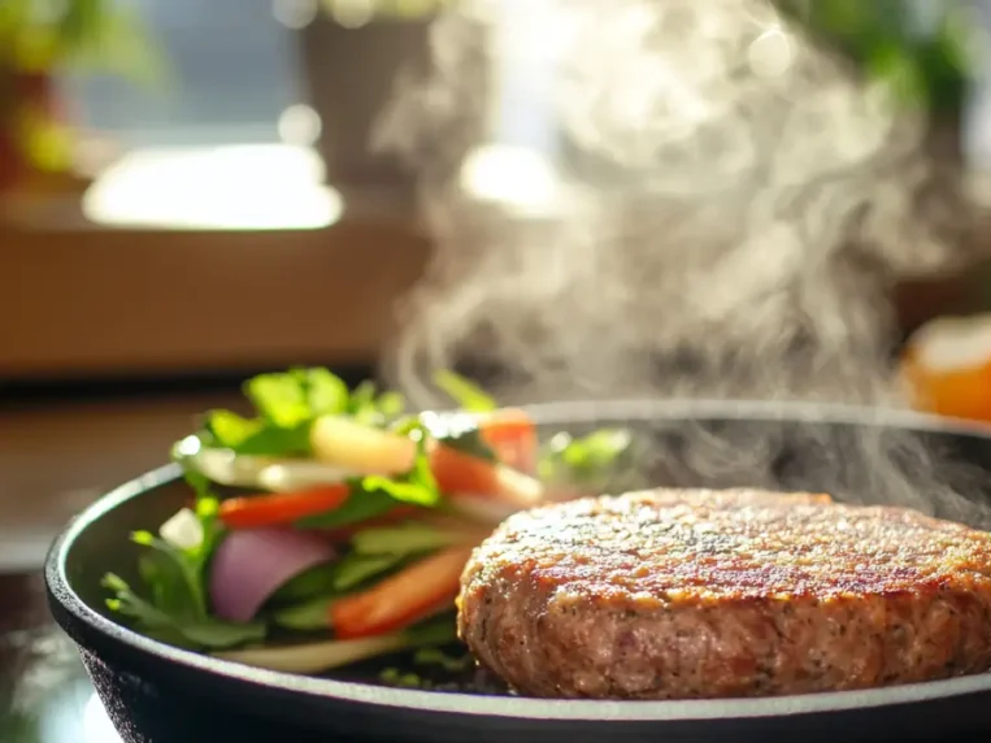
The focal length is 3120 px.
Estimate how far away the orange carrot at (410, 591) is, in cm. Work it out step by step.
Edge pixels: (331, 620), (470, 554)
Actual size ≈ 3.8 cm
Size in the image = √((470 − 331)² + (620 − 554)²) = 154 px
Depth = focal length × actual size ÷ size in the image = 3120 × 3.8 ÷ 154 = 77.0 cm
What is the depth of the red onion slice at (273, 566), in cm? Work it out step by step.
Edge pixels: (217, 616), (324, 537)
Actual size ≈ 3.3 cm
Size in the image = √((324 − 217)² + (616 − 537)²) = 133 px
Depth = focal length × actual size ÷ size in the image = 3120 × 3.3 ÷ 133 = 77.4 cm
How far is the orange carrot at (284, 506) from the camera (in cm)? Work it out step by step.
Edge pixels: (218, 514), (348, 495)
Actual size ≈ 3.3 cm
Size in the image = √((348 − 218)² + (514 − 495)²) = 131 px
Depth = focal length × actual size ÷ size in the image = 3120 × 3.3 ÷ 131 = 78.6 cm
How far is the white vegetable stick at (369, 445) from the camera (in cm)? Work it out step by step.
Edge pixels: (310, 433), (412, 465)
Actual size ≈ 2.8 cm
Size in the image = √((412 − 310)² + (465 − 433)²) = 107 px
Depth = focal length × actual size ÷ size in the image = 3120 × 2.8 ÷ 107 = 81.6 cm
